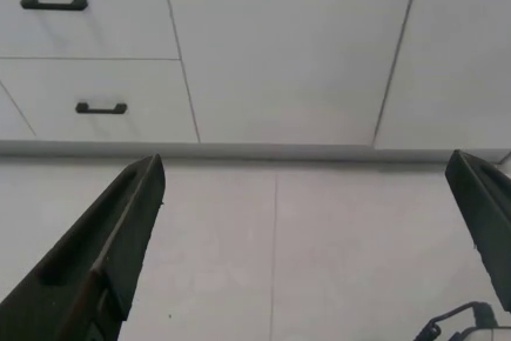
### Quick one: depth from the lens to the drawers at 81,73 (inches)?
28.4 in.

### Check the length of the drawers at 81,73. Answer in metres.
0.350 m.

